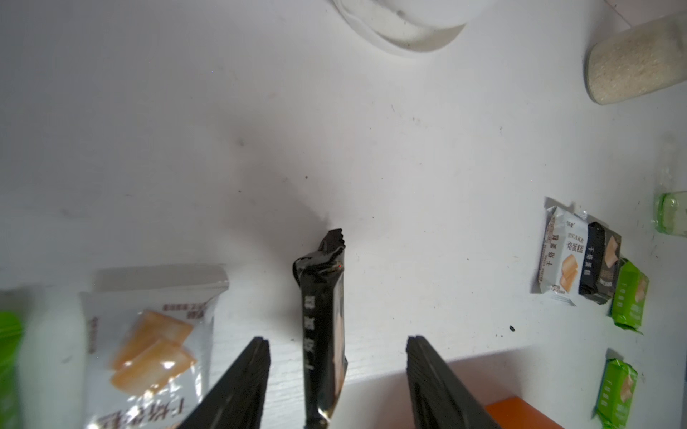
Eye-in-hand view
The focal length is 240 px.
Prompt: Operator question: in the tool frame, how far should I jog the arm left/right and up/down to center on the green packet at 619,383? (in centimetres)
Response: You'd move 32.6 cm to the right and 20.8 cm down.

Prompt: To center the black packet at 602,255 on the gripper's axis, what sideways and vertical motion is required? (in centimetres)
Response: In the gripper's frame, pointing the fingers straight at the black packet at 602,255 calls for a shift of 27.4 cm to the right and 6.5 cm down.

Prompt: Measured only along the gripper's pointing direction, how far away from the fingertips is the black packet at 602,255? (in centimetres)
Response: 14.1 cm in the pointing direction.

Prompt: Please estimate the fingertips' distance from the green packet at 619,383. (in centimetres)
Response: It's 40.0 cm.

